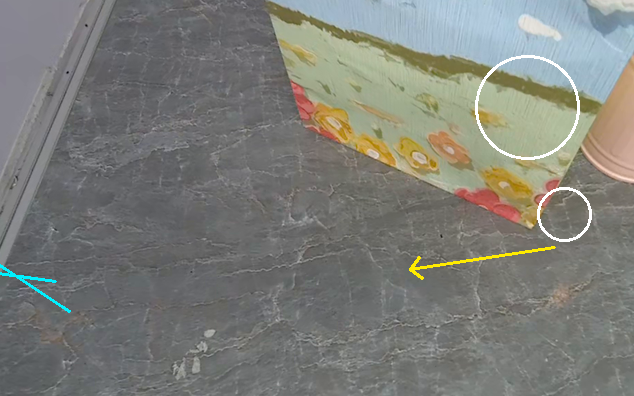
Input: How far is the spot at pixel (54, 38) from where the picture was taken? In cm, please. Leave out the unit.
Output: 54.6
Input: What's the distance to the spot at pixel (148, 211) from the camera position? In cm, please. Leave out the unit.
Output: 40.5
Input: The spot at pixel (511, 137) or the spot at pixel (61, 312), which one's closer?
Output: spot at pixel (511, 137)
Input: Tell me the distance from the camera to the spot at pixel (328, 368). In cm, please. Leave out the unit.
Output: 32.4
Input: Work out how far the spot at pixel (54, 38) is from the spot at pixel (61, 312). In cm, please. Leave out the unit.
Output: 29.1
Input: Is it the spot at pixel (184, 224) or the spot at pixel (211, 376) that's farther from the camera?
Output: spot at pixel (184, 224)
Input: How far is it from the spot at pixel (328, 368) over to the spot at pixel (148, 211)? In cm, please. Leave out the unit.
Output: 18.8
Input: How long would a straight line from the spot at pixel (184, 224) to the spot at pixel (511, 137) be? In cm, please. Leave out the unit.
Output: 25.7
